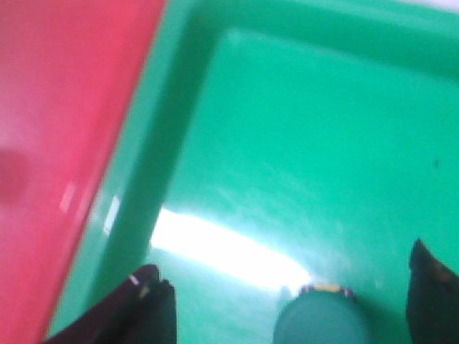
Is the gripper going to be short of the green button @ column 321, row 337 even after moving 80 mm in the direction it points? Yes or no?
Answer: No
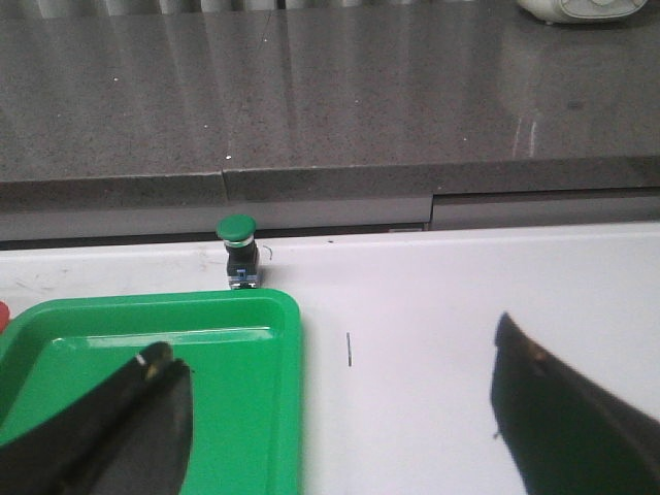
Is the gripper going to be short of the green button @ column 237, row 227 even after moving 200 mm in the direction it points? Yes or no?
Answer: Yes
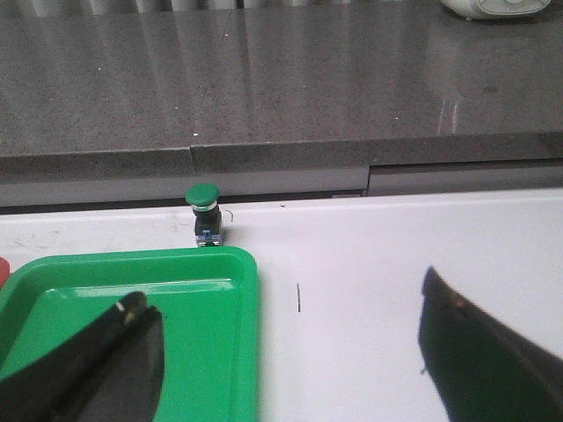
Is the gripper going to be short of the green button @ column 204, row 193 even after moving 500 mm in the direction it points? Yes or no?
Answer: No
